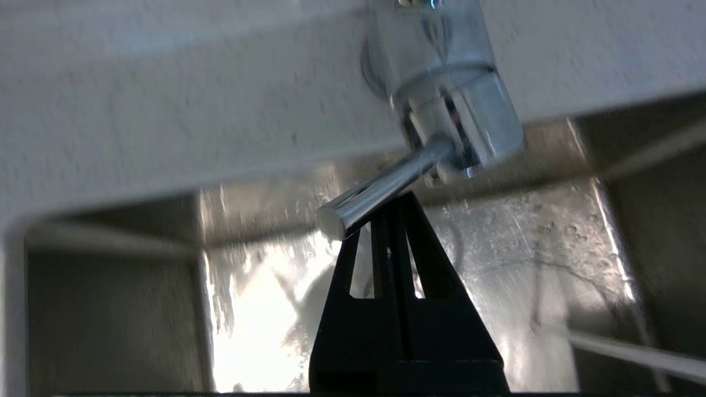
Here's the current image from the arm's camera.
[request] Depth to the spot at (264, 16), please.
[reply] 8.3 in.
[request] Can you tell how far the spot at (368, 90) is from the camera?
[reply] 8.6 in.
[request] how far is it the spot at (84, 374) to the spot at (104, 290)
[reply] 2.4 in.
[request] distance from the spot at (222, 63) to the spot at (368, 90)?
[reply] 3.6 in.
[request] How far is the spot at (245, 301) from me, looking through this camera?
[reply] 16.7 in.
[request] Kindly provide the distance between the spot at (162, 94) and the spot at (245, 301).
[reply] 10.9 in.
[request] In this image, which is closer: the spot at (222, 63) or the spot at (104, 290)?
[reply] The spot at (222, 63).
